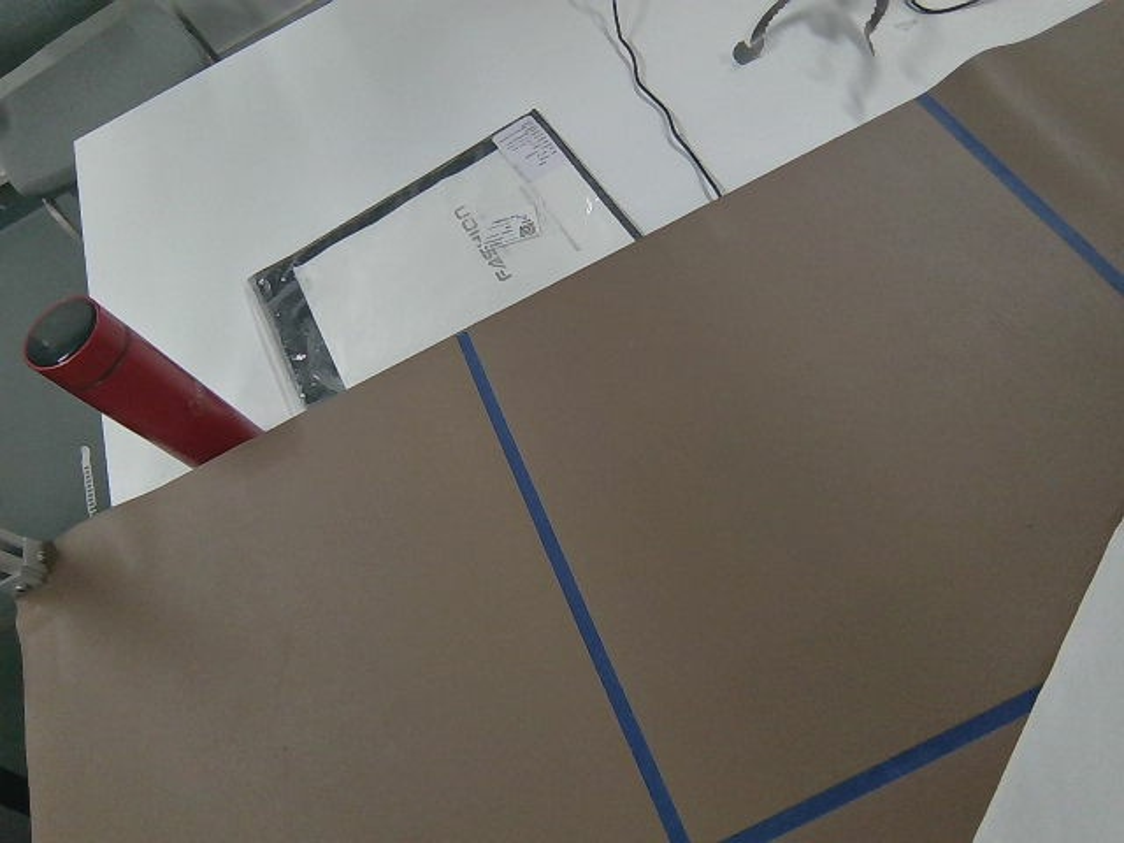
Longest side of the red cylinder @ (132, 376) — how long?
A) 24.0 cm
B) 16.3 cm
B
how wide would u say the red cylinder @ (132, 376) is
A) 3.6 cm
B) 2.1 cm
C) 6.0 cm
C
